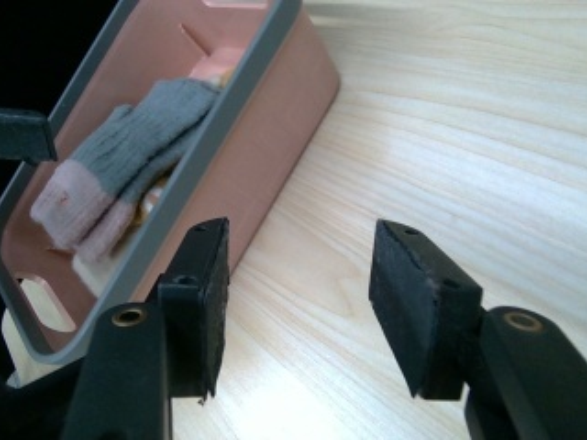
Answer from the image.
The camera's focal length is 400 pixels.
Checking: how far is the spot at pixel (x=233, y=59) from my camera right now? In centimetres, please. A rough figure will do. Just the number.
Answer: 36
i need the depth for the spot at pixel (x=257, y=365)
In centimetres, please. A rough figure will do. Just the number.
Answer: 24
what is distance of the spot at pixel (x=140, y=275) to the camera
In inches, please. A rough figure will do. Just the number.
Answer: 8
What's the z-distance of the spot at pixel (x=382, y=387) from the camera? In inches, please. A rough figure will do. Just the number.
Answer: 8
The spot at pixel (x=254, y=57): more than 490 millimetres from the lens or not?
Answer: Nope
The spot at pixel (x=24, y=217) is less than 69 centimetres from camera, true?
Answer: Yep
